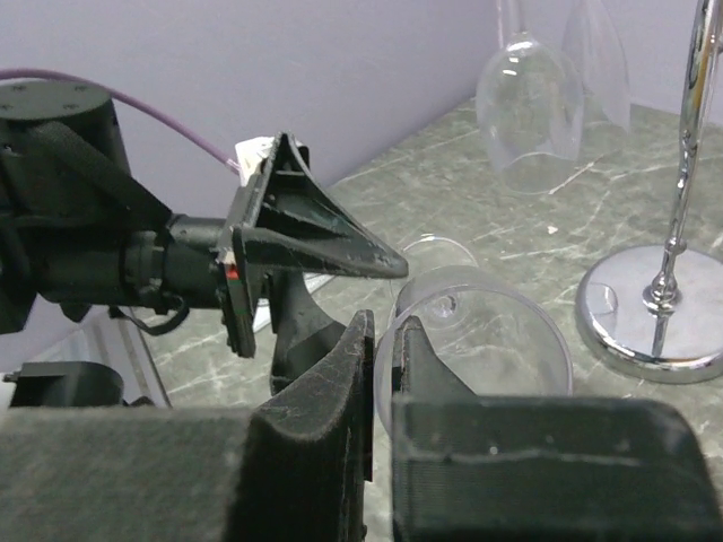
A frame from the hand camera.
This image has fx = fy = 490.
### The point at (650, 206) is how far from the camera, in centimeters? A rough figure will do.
51 cm.

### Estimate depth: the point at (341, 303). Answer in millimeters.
555 mm.

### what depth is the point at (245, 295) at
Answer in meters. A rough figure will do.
0.26 m.

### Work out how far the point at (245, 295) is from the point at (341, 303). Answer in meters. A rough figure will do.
0.30 m.

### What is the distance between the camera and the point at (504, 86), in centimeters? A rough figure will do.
30 cm.

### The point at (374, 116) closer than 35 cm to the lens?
No.

